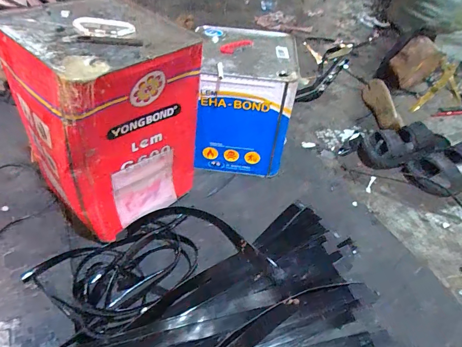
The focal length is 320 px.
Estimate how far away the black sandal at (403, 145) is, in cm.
85.4
